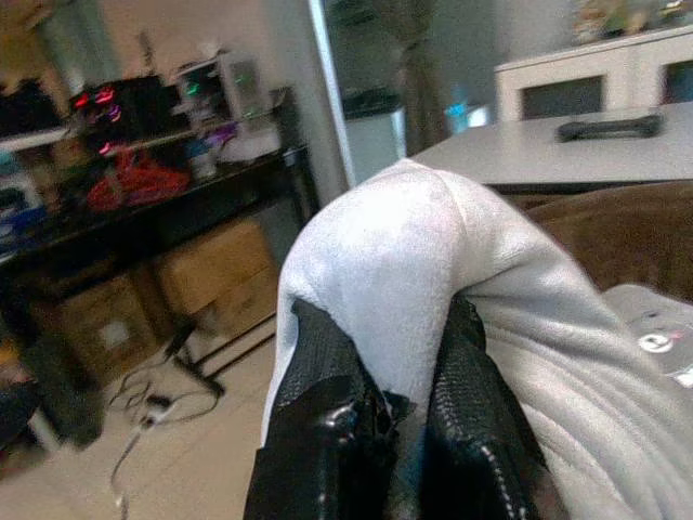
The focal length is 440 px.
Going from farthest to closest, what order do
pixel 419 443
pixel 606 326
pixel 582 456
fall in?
pixel 606 326, pixel 582 456, pixel 419 443

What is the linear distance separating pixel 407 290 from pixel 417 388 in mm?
14

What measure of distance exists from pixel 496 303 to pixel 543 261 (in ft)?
0.047

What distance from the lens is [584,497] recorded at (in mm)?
75

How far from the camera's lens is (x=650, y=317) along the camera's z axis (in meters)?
0.395

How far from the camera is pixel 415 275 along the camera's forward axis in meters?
0.065

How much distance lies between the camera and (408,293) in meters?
0.064

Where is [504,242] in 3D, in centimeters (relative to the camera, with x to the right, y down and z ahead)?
(3.3, -0.3, 9.5)

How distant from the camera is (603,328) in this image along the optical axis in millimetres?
104

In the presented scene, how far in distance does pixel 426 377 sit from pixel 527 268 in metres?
0.049

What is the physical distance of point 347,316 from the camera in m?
0.068

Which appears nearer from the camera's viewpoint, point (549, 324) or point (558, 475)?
point (558, 475)

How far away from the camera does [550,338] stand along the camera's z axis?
0.103 meters

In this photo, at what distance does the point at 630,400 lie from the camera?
0.094 meters

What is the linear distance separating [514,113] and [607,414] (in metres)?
1.294

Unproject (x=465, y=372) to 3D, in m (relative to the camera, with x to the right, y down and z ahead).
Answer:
(0.017, 0.016, 0.063)

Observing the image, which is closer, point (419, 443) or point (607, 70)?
point (419, 443)

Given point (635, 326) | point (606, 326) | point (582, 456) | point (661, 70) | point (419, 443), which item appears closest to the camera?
point (419, 443)

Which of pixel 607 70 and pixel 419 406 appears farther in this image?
pixel 607 70

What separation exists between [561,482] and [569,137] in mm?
934

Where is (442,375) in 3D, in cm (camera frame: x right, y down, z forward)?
(1.3, 1.7, 6.3)

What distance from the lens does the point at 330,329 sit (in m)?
0.068

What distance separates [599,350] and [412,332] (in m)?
0.061
